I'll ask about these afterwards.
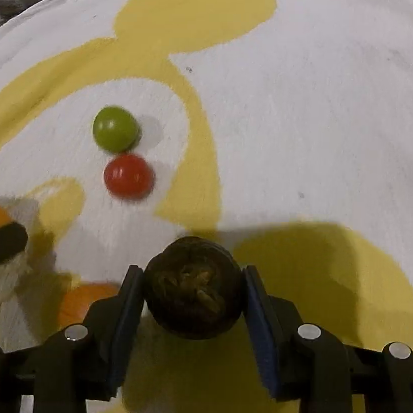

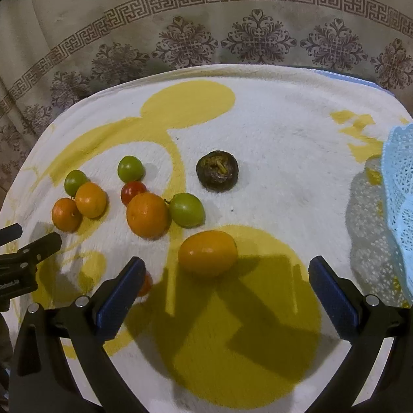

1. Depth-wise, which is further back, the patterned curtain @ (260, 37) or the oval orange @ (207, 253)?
The patterned curtain
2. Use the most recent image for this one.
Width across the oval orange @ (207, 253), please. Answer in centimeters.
About 4.4 cm
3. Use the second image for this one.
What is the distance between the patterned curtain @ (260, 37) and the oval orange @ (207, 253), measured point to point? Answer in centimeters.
About 38.7 cm
